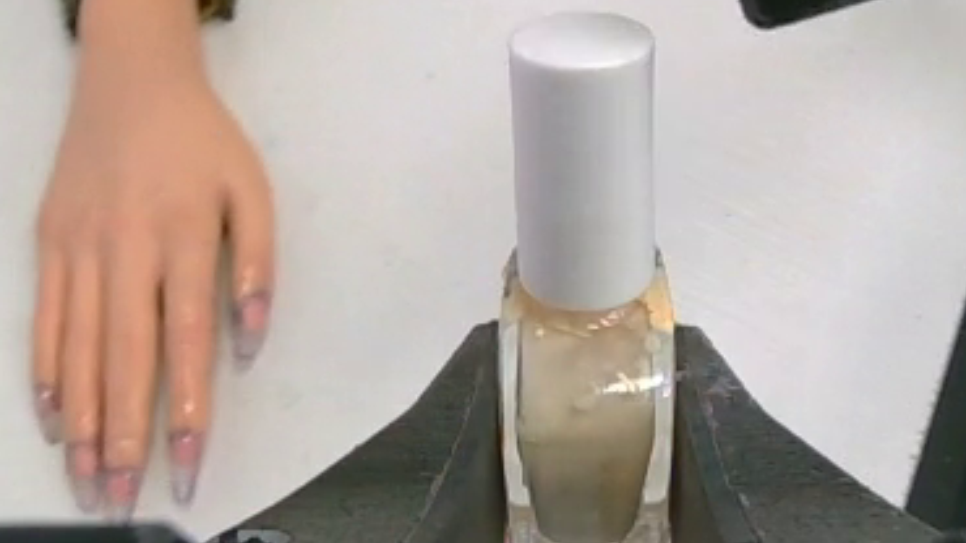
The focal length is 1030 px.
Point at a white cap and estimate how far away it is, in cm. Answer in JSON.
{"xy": [583, 69], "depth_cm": 10.0}
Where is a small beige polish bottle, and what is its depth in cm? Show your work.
Location: (588, 311)
Edges: (505, 294), (667, 294)
Apparent size = 667 - 505 = 162 px
True size ≈ 1.9 cm
Distance from the camera = focal length · true size / apparent size = 1030 · 1.9 / 162 = 12.1 cm
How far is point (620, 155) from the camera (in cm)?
10.7
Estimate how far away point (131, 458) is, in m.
0.354
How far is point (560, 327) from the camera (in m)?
0.117
